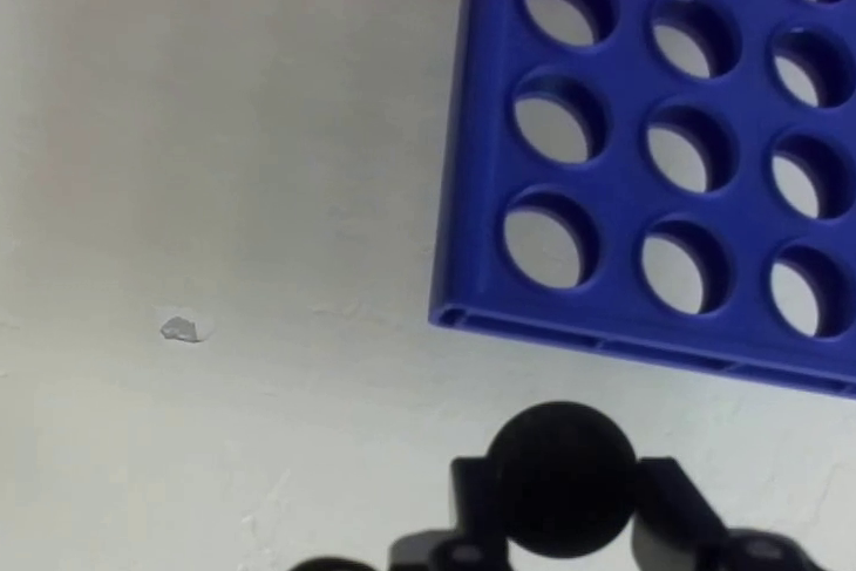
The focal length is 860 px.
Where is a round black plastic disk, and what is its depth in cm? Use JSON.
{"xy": [561, 481], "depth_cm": 16.7}
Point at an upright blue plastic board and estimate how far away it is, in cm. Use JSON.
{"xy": [753, 219], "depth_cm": 20.5}
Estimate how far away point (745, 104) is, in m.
0.21
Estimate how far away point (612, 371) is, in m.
0.34
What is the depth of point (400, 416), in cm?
31.0
